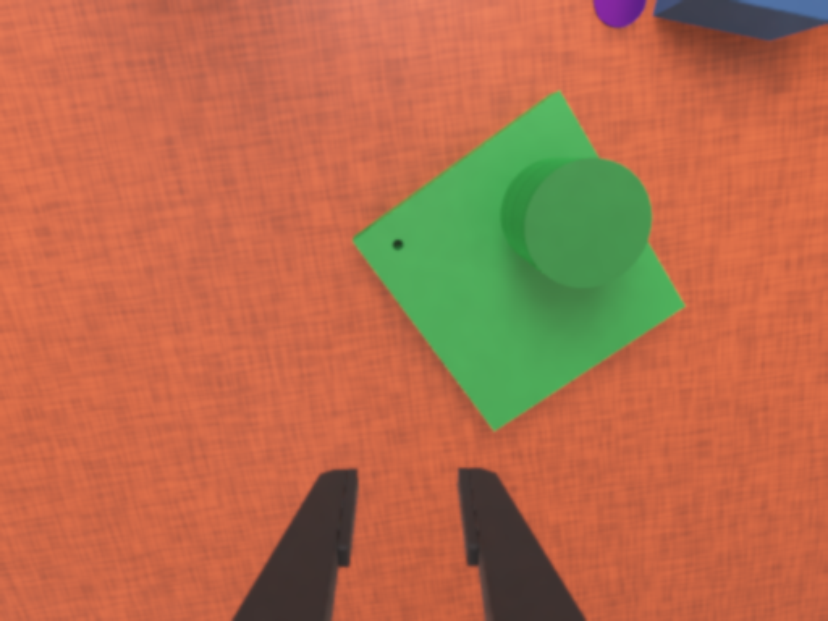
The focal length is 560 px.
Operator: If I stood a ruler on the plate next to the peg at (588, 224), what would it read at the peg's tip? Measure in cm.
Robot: ~4.6 centimetres.
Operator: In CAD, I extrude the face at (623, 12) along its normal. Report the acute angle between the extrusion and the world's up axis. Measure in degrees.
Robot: ~0 degrees.
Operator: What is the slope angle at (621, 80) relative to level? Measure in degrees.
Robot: ~0 degrees.
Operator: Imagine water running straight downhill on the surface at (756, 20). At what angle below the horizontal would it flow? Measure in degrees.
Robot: ~90 degrees.
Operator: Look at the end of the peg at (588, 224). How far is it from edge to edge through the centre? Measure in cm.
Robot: ~5.0 centimetres.
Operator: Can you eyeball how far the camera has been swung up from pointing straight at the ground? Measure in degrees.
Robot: ~16 degrees.
